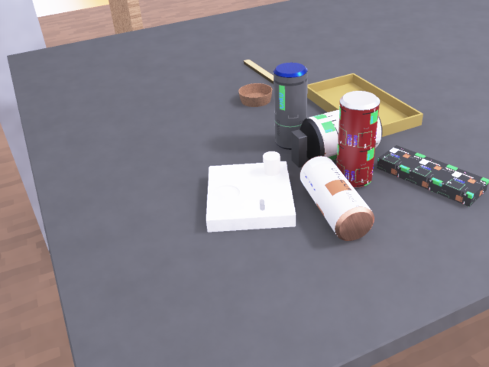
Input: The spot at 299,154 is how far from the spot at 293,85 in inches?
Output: 4.2
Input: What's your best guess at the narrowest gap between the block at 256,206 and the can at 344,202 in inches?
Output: 0.6
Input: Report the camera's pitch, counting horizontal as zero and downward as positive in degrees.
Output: 35
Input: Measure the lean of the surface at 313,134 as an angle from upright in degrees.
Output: 2
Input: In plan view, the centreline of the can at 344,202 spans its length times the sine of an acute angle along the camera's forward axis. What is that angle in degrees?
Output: 75
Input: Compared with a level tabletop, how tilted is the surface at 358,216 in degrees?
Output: 90
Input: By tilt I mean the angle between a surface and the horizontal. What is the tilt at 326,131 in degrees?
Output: 43
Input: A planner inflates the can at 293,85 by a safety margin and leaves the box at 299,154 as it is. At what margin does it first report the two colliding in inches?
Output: 1.0
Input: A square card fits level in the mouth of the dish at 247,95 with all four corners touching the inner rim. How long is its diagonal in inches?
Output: 2.5
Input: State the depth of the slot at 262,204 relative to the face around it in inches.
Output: 0.4
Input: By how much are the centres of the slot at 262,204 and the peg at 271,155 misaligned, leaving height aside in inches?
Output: 3.3
